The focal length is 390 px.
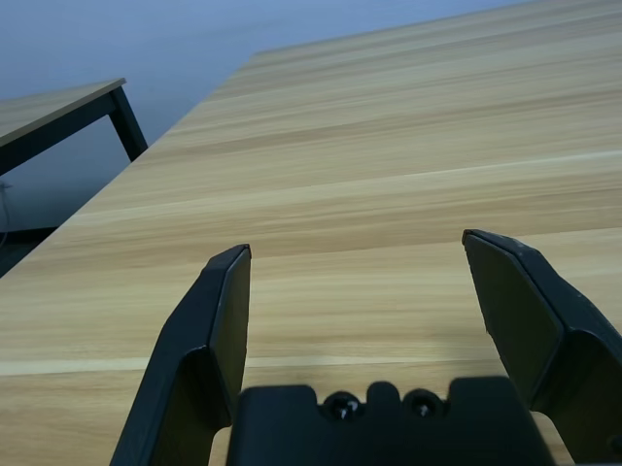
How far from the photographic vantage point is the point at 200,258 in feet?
0.774

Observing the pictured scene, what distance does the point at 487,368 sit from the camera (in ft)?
0.455
